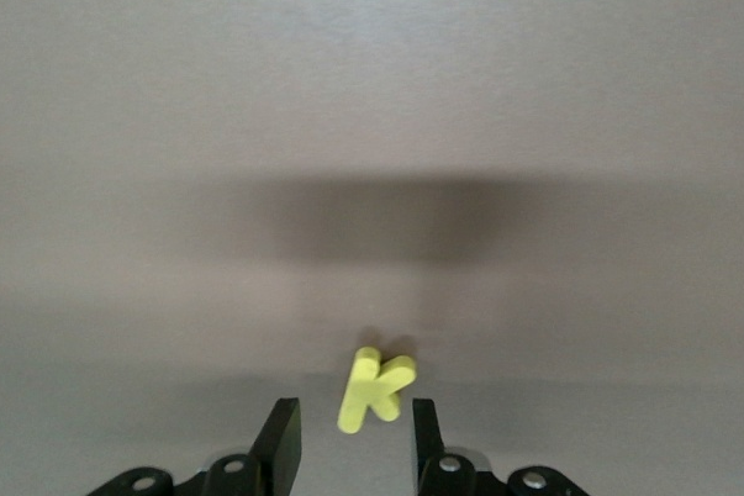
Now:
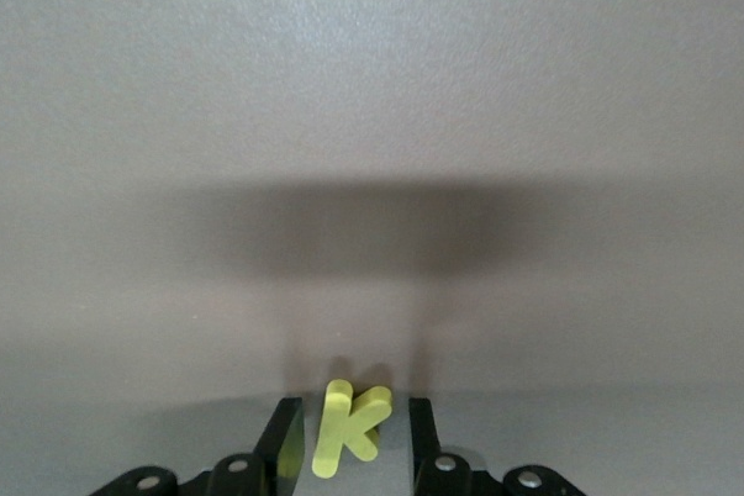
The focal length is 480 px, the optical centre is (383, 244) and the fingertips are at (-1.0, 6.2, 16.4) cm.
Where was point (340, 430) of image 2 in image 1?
[365, 392]
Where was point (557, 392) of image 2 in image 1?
[563, 380]
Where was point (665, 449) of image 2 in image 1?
[662, 437]
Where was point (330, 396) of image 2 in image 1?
[358, 361]
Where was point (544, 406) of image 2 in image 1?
[550, 392]
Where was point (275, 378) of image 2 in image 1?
[298, 353]
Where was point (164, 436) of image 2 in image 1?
[193, 403]
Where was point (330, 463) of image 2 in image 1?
[354, 420]
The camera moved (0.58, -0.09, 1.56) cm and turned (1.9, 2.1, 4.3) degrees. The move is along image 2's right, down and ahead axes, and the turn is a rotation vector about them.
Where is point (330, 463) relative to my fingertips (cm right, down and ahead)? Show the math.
Match in image 1: (354, 420)
Lens distortion: small
Without the rotation = (354, 420) rotated by (-1.9, -2.1, -4.3) degrees = (350, 441)
Disparity in y = 441 - 463 = -22 px
Pixels from centre = 441 - 244 = 197 px
Depth = (focal length * move down - pixels from centre * move ahead) / disparity = (480 * (-0.09) - 197 * 1.56) / (-22) = (-43.2 - 307.32) / (-22) = -350.52 / (-22) = 15.9 cm
Right of the camera = (x - centre x) * depth / focal length = (330 - 383) * 15.9 / 480 = -1.8 cm
Down from the camera = (y - centre y) * depth / focal length = (463 - 244) * 15.9 / 480 = 7.3 cm
From the fingertips = (right, down, depth) - fingertips = (-1.8, 7.3, 15.9) - (-1.0, 6.2, 16.4) = (-0.8, 1.1, -0.5) cm
Between the fingers? maybe
